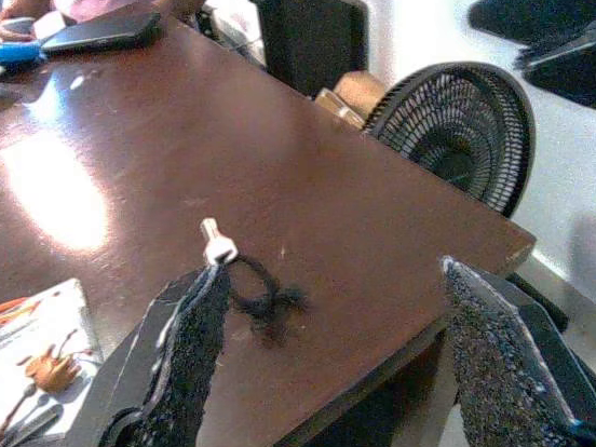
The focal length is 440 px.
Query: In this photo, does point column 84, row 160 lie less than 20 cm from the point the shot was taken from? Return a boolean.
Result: false
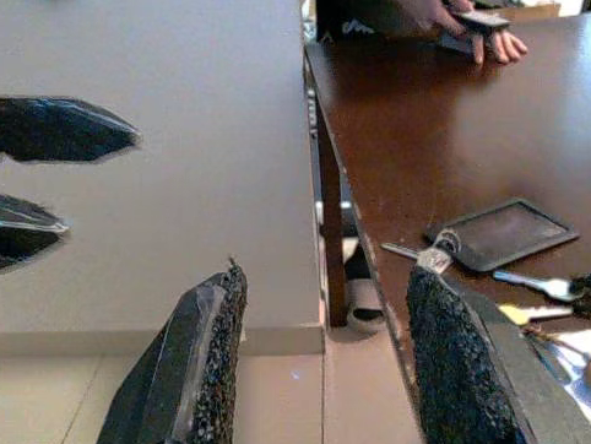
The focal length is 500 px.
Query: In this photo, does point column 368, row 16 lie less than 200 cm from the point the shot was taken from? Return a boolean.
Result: true
